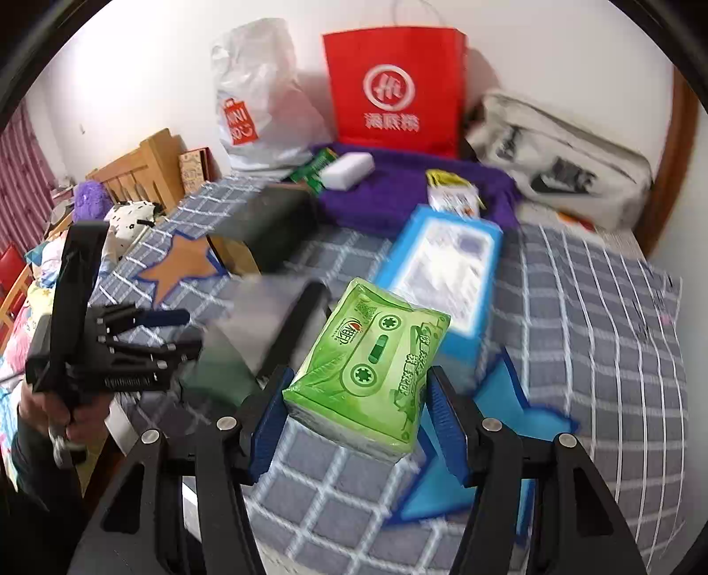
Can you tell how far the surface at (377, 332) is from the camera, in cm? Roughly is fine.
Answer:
12 centimeters
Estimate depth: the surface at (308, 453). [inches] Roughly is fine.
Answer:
7 inches
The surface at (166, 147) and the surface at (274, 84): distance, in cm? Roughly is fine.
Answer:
67 centimeters
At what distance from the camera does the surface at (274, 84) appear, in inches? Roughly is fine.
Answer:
14 inches
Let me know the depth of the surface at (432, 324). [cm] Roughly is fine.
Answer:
12 centimeters
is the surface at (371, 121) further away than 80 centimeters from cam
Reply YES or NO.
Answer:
NO
